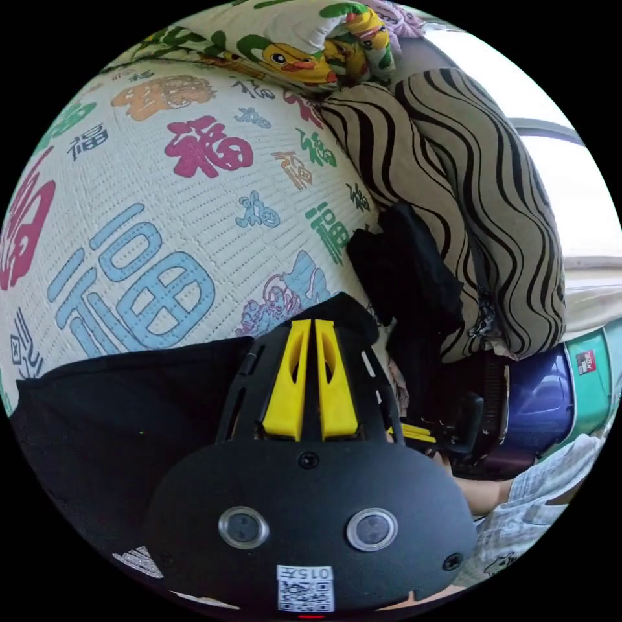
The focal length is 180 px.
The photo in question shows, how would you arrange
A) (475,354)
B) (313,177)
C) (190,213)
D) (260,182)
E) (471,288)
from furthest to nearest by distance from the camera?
(475,354) > (471,288) > (313,177) > (260,182) > (190,213)

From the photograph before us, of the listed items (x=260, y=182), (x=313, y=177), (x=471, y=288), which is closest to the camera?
(x=260, y=182)

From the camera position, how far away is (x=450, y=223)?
0.376 meters

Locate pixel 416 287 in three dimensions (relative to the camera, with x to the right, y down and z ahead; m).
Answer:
(0.178, -0.053, 0.281)

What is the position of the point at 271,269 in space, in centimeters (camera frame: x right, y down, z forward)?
(-5.0, -5.7, 20.5)

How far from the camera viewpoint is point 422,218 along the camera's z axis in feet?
1.242

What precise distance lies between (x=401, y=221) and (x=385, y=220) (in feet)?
0.092

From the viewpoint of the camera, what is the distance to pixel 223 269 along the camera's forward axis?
16.6 cm

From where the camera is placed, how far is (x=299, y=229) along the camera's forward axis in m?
0.238

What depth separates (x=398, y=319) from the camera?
1.197 ft

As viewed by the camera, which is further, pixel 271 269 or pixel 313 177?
pixel 313 177

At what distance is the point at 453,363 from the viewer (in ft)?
2.121

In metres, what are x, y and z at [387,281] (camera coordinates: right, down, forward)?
(0.132, -0.066, 0.308)

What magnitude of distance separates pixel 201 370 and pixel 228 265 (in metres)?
0.105

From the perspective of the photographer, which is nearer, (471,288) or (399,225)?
(399,225)

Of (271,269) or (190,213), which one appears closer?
(190,213)

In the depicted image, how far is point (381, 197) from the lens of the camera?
0.411m

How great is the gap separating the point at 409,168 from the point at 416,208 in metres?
0.112

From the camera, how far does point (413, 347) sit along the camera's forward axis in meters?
0.406

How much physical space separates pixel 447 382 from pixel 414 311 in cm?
52.6

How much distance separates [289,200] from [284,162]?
0.083 meters

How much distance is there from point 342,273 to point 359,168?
0.336 metres

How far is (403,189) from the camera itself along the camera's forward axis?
36.9cm
